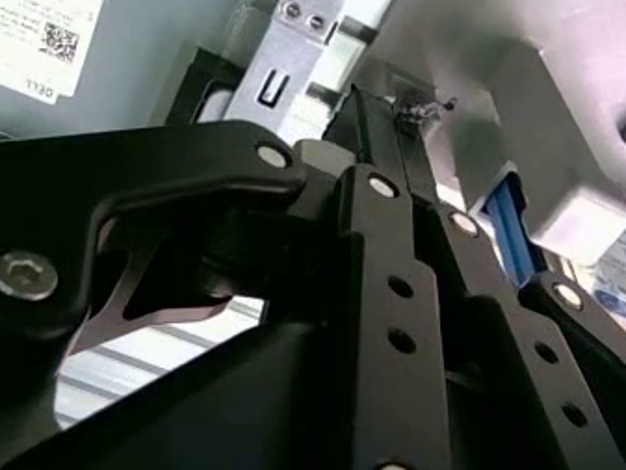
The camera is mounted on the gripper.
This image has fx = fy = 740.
Between point x=363, y=140 and point x=69, y=6, what's the distance? Answer in inches. Just the number. Answer: 4.3
Between point x=32, y=129 and point x=108, y=331, what's the distance? Answer in inches. Just the number. Answer: 5.8
Between point x=104, y=417 and point x=604, y=288, what's the distance? Answer in inches. Just the number. Answer: 11.3
How do point x=567, y=10 and point x=108, y=331 compare, which is closer to the camera? Answer: point x=108, y=331
